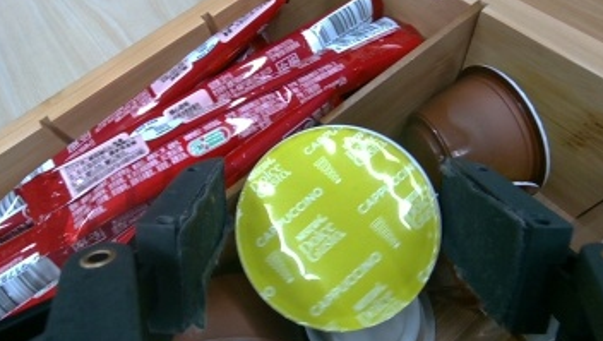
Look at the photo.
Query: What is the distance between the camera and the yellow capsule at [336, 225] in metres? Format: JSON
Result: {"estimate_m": 0.083}
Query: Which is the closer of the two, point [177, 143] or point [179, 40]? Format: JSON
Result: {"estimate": "point [177, 143]"}
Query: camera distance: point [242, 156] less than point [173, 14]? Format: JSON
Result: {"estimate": true}
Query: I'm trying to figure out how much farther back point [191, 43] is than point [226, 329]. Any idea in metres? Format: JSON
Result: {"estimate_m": 0.034}
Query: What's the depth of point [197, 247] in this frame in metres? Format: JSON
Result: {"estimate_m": 0.072}
